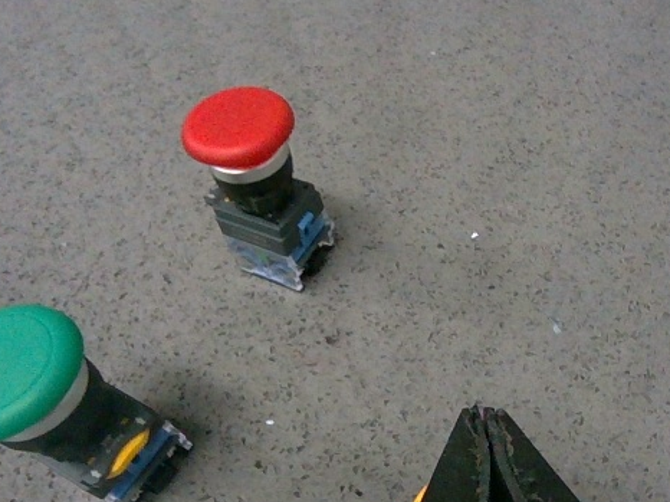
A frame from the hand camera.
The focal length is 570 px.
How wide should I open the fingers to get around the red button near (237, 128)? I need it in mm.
approx. 37 mm

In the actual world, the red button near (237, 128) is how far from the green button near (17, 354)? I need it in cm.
approx. 9.5 cm

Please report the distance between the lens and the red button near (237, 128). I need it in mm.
approx. 192 mm

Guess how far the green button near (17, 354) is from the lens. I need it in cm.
approx. 14.4 cm

